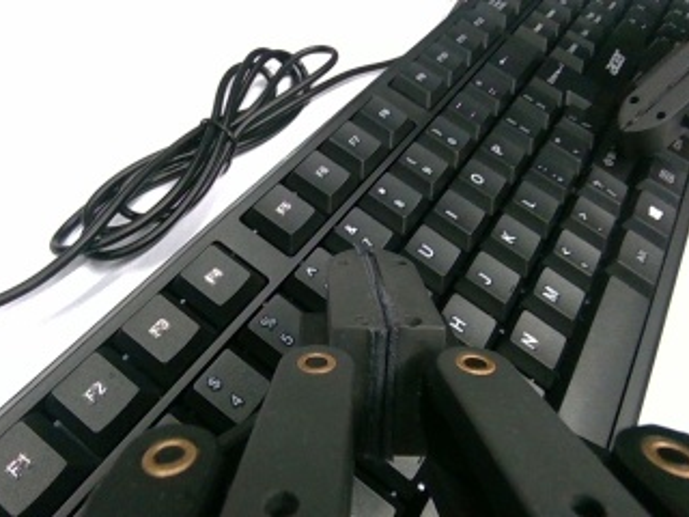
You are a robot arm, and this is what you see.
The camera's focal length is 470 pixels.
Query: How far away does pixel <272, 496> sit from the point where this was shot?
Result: 4.6 cm
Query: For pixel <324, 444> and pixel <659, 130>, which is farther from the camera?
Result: pixel <659, 130>
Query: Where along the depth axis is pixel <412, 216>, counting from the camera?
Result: 14.7 cm
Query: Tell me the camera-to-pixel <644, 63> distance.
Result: 23.4 cm
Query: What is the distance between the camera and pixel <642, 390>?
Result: 13.9 cm
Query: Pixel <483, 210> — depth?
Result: 15.6 cm
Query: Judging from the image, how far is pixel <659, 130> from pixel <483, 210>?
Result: 7.5 cm
